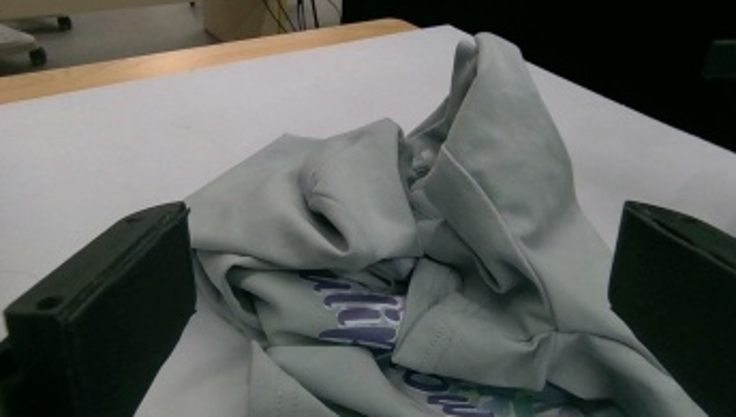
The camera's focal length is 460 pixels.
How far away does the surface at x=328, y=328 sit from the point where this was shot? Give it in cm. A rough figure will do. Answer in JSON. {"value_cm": 20}
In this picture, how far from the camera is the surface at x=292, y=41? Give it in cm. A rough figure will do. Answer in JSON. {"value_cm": 57}
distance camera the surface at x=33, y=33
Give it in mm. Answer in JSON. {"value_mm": 1678}
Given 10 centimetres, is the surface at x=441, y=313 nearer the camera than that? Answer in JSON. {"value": false}
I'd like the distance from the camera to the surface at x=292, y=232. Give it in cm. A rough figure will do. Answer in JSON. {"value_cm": 21}
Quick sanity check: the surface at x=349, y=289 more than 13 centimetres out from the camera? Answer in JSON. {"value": true}
